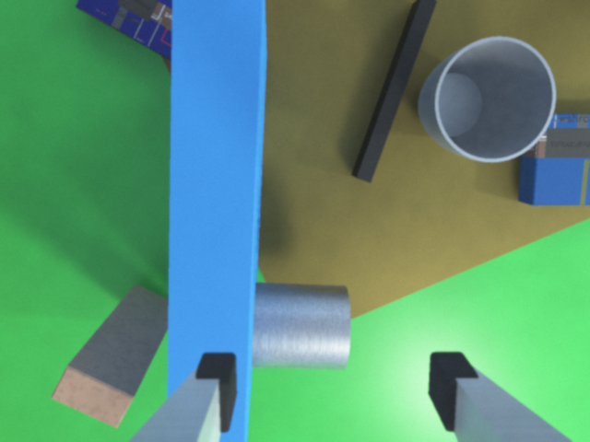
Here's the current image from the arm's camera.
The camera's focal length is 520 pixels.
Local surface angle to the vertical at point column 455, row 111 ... 90°
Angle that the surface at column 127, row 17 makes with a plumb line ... 90°
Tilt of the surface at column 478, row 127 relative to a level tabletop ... 73°
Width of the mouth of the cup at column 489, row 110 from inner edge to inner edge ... 6 cm
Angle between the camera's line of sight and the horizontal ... 79°
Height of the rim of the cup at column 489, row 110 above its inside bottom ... 7 cm
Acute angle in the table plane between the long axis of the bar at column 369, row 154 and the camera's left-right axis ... 71°
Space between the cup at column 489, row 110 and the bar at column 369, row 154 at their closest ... 1 cm
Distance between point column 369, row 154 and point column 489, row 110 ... 8 cm
